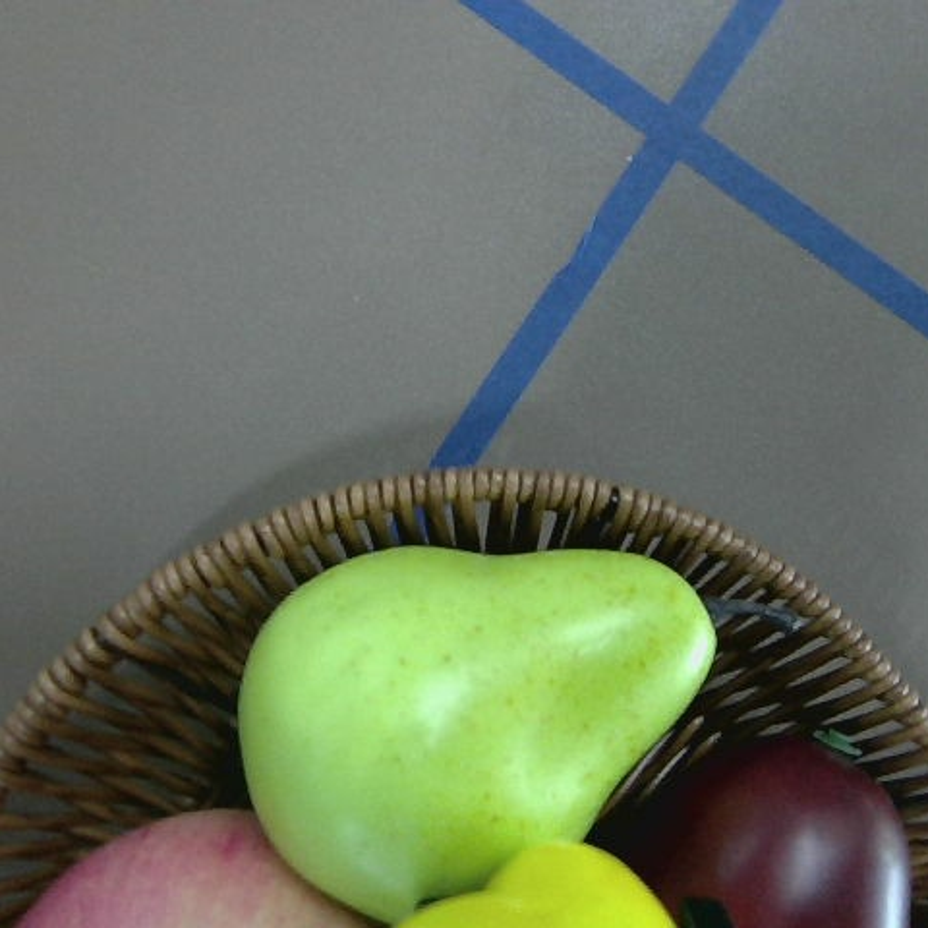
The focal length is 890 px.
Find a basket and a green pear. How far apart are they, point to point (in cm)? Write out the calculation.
Basket: at (118, 739), depth ≈ 19.5 cm
Green pear: at (445, 706), depth ≈ 15.2 cm
Gap in the image plane ≈ 7.6 cm
Depth gap = 19.5 − 15.2 = 4.3 cm
Distance = √(gap in the image plane² + depth gap²) = √(7.6² + 4.3²) = 8.7 cm
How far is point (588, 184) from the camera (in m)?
0.233
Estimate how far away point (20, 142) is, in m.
0.219
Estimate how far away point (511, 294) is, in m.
0.231
